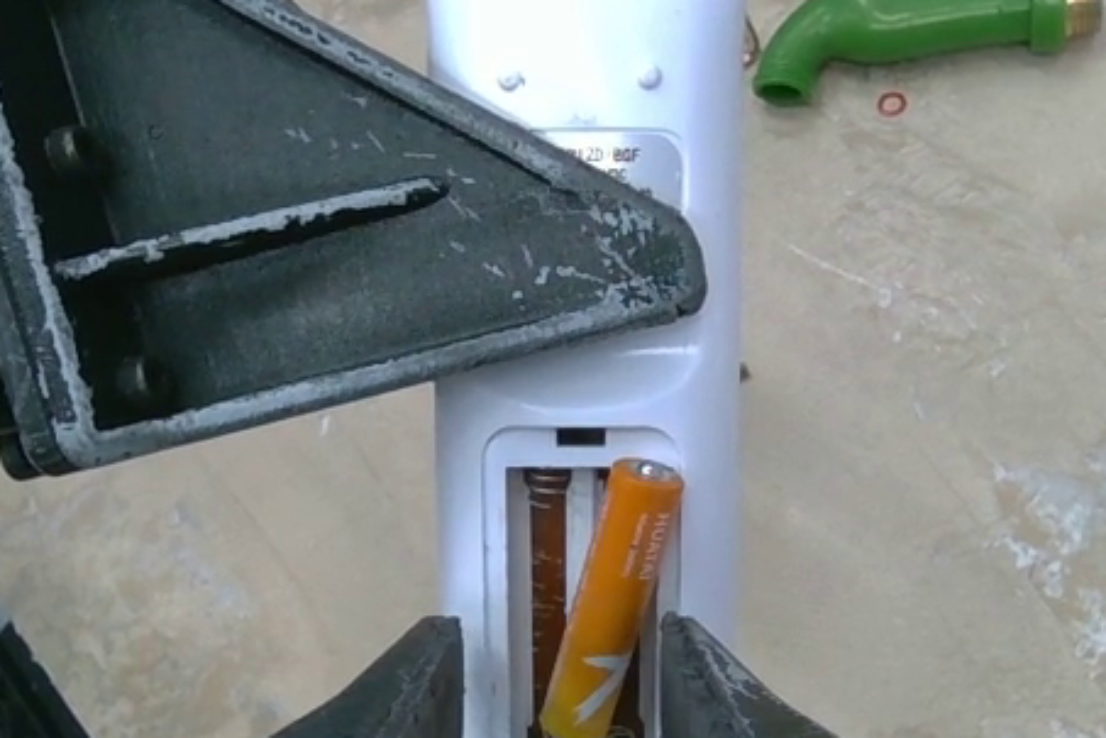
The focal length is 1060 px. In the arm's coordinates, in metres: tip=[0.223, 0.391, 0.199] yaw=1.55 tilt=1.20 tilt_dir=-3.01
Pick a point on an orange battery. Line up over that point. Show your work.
Orange battery: at (616, 582)
Spot straight below the gripper: (563, 647)
Error right in the picture ≈ 0.010 m
Error up in the picture ≈ 0.007 m
Picture right, in the arm's axes = (cos(yaw), sin(yaw)) = (cos(1.55), sin(1.55)) = (0.021, 1.000)
Picture up, in the arm's axes = (-sin(yaw), cos(yaw)) = (-1.000, 0.021)
Move = error right × picture right + error up × picture up = 0.010 × (0.021, 1.000) + 0.007 × (-1.000, 0.021) = (-0.007, 0.010) m
New position = tip + move = (0.223, 0.391) + (-0.007, 0.010) = (0.216, 0.401) m
Length of the move = √((-0.007)² + 0.010²) = 0.012 m
Lined up to begin with (within 0.02 m)? 0.012 < 0.02, so yes
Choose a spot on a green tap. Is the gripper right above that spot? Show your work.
Green tap: at (875, 15)
Spot straight below the gripper: (563, 647)
Error right in the picture ≈ 0.050 m
Error up in the picture ≈ 0.223 m
Picture right, in the arm's axes = (cos(yaw), sin(yaw)) = (cos(1.55), sin(1.55)) = (0.021, 1.000)
Picture up, in the arm's axes = (-sin(yaw), cos(yaw)) = (-1.000, 0.021)
Move = error right × picture right + error up × picture up = 0.050 × (0.021, 1.000) + 0.223 × (-1.000, 0.021) = (-0.222, 0.055) m
New position = tip + move = (0.223, 0.391) + (-0.222, 0.055) = (0.001, 0.446) m
Length of the move = √((-0.222)² + 0.055²) = 0.229 m
Lined up (within 0.02 m)? 0.229 ≥ 0.02, so no
